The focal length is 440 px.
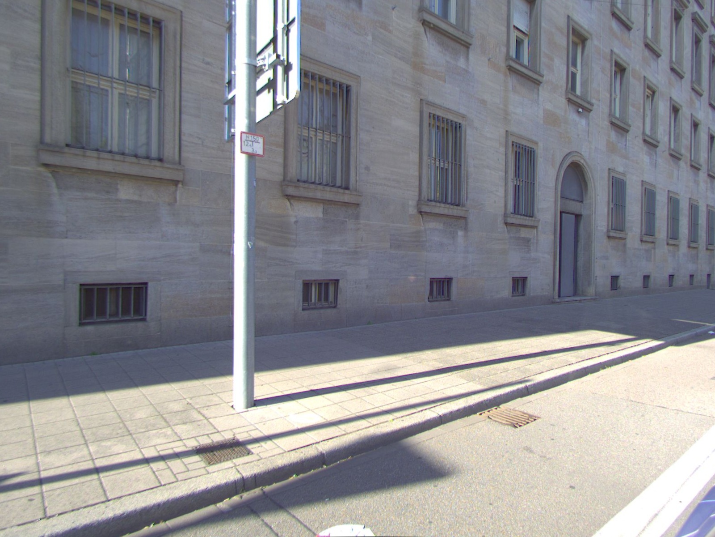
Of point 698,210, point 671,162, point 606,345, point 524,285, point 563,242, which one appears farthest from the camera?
point 698,210

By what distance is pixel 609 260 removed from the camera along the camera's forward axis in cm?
1574

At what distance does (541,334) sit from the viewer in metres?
8.23

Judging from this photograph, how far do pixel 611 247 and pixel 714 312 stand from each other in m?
4.07

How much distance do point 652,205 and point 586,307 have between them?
8.97 metres

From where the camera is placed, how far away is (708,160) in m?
23.2

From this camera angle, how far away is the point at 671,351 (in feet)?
24.8

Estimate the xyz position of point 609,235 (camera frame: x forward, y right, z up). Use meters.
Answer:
(15.74, 9.61, 1.16)

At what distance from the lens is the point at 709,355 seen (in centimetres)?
722

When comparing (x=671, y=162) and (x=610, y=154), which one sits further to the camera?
(x=671, y=162)

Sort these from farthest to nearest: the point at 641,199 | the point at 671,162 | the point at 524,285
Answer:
1. the point at 671,162
2. the point at 641,199
3. the point at 524,285

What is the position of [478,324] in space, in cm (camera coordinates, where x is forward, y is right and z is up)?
(920, 275, -112)

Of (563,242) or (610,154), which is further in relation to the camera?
(610,154)

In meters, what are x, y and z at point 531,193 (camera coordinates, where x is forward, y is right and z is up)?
(12.61, 5.34, 2.11)

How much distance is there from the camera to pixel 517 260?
12113 mm

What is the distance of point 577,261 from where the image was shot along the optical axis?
15179mm

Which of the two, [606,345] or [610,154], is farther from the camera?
[610,154]

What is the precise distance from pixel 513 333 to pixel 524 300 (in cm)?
443

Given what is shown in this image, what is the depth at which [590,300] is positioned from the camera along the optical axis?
14442 mm

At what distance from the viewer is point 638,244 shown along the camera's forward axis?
17422mm

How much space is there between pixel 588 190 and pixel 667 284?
329 inches

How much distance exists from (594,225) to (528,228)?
4.20 m

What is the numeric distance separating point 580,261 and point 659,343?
25.9 feet
